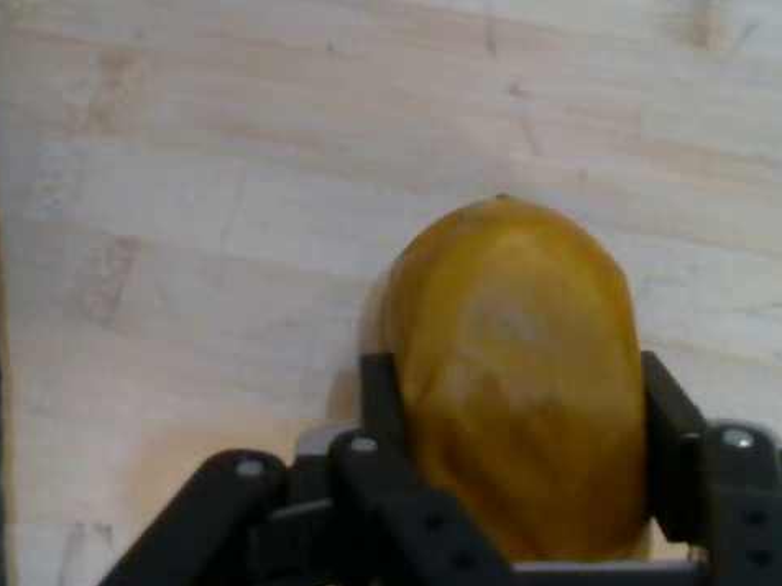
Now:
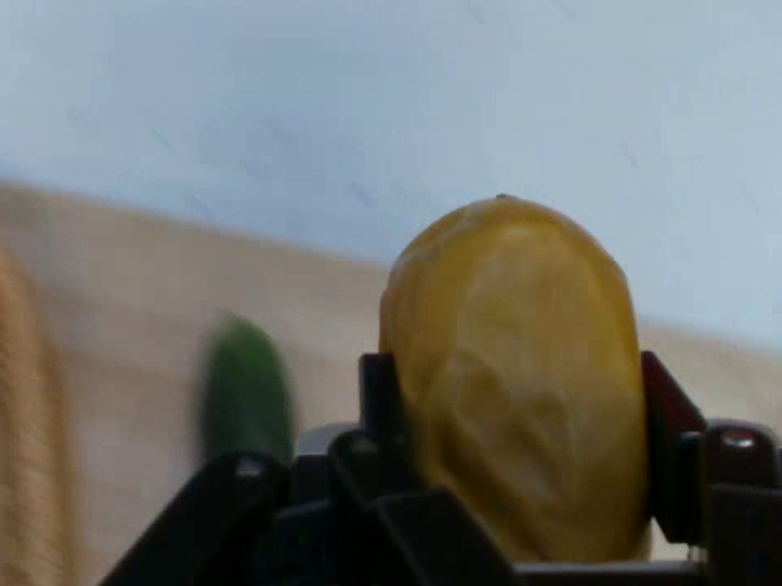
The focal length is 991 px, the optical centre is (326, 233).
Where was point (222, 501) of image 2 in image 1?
on the gripper
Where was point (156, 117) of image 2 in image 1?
out of view
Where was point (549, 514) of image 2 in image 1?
moved
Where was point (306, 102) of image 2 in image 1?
out of view
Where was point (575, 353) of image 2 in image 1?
moved
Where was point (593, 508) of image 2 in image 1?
moved
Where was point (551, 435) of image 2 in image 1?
moved
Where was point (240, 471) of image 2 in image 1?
on the gripper
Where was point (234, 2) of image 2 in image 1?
out of view
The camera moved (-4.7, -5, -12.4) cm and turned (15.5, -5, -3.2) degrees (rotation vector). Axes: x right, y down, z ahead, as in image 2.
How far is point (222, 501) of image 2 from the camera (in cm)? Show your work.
Match in image 1: it moves with the camera, so can't triangulate
Depth by eye: about 12.3 cm
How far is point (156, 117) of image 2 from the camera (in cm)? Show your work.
Match in image 1: out of view, so can't triangulate
Depth by eye: about 48.9 cm
